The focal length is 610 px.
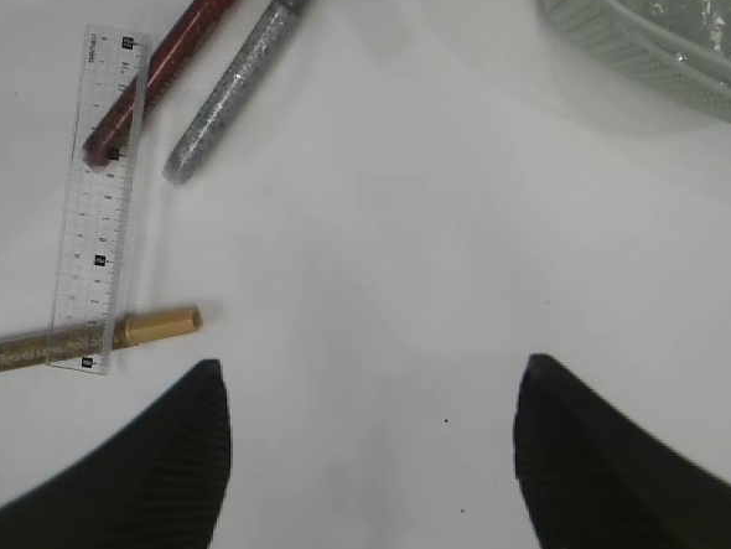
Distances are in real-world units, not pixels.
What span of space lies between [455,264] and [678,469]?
227 millimetres

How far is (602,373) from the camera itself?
12.30 inches

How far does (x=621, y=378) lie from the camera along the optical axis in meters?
0.313

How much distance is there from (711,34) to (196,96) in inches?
9.57

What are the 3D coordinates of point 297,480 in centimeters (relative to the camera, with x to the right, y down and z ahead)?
(-3.5, 10.7, 32.3)

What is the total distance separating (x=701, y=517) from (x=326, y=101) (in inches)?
10.07

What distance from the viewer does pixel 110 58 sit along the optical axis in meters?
0.275

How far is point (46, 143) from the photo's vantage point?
0.295 m

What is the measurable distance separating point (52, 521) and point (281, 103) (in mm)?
248

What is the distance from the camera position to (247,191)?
29.8 cm

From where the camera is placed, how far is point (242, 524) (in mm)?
327

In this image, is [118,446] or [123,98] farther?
[123,98]

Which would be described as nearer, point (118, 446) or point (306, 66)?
point (118, 446)

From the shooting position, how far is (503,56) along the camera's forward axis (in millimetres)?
289

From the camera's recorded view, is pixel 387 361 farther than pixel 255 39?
Yes

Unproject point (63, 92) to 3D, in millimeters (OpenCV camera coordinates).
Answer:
(-144, -87, 291)

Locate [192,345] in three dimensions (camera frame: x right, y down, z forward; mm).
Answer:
(-87, 35, 311)

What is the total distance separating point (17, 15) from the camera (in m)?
0.285

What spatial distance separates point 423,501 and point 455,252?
0.132 metres

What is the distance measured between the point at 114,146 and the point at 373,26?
0.133 meters

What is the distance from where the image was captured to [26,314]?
0.309 metres

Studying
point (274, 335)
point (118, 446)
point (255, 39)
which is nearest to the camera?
point (118, 446)

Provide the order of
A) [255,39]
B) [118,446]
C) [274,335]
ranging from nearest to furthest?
1. [118,446]
2. [255,39]
3. [274,335]
